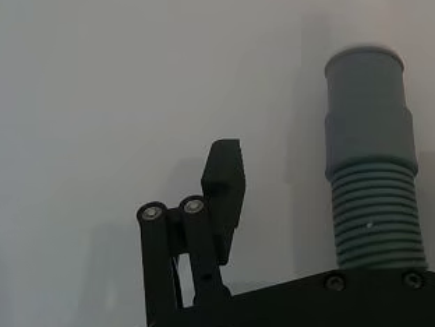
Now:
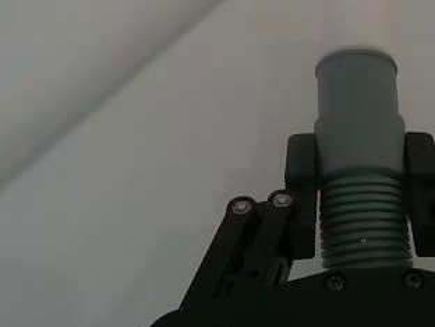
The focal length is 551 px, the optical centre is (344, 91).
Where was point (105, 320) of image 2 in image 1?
[18, 81]
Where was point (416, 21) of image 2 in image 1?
out of view
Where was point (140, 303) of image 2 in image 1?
[53, 72]
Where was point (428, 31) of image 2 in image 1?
out of view
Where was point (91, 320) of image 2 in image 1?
[5, 79]
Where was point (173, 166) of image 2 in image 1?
out of view
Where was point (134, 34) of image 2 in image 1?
out of view
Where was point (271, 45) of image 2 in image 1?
out of view
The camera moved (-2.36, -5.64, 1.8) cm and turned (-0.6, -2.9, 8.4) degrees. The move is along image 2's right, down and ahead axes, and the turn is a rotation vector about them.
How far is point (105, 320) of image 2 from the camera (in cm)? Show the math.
In image 1: (18, 81)
Lens distortion: small
Without the rotation = (18, 81) rotated by (0.6, 2.9, -8.4) degrees = (56, 120)
Parallax in y = 120 - 320 = -200 px
Pixels from centre = 120 - 91 = 29 px
Depth = (focal length × move down - pixels from centre × move ahead) / parallax = (551 × (-5.64) - 29 × 1.8) / (-200) = (-3107.64 - 52.2) / (-200) = -3159.84 / (-200) = 15.8 cm
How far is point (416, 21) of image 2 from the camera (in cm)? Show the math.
In image 1: out of view, so can't triangulate
Depth by eye ≈ 20.9 cm
